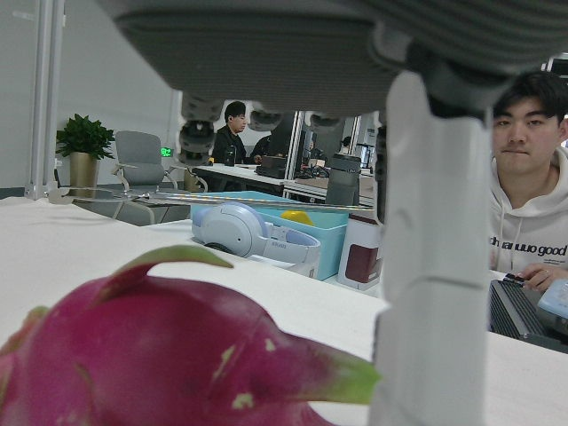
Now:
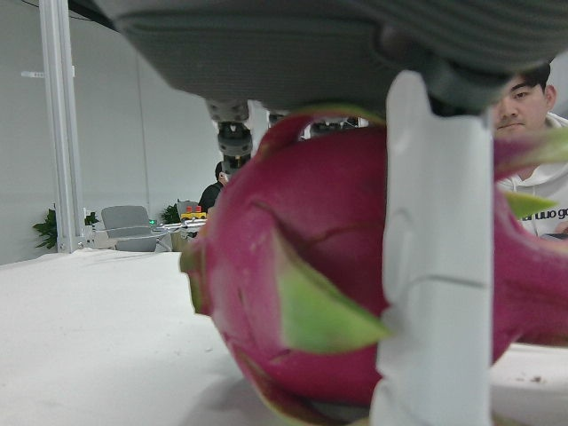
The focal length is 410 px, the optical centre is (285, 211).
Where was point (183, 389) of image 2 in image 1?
out of view
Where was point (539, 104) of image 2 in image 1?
[550, 136]
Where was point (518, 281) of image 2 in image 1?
out of view
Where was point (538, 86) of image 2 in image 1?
[554, 118]
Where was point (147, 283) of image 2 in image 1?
[69, 266]
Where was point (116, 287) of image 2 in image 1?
[38, 264]
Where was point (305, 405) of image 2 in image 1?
out of view
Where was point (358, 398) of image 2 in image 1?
out of view
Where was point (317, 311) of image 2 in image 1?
out of view
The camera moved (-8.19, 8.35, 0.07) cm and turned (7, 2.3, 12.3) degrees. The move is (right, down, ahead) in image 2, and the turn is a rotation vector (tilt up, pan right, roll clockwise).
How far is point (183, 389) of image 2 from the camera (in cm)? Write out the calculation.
Same point in image 1: out of view, so can't triangulate
Depth: about 17.5 cm
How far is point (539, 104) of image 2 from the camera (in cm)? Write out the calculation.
Same point in image 1: (550, 136)
Lens distortion: small
Without the rotation = (550, 136) rotated by (-7, -2.3, -12.3) degrees = (506, 137)
Disparity in x = 506 - 539 = -33 px
Pixels from centre = 506 - 285 = 221 px
Depth = (focal length * move right - pixels from centre * move ahead) / disparity = (410 * (-8.19) - 221 * 0.07) / (-33) = (-3357.9 - 15.47) / (-33) = -3373.37 / (-33) = 102.2 cm
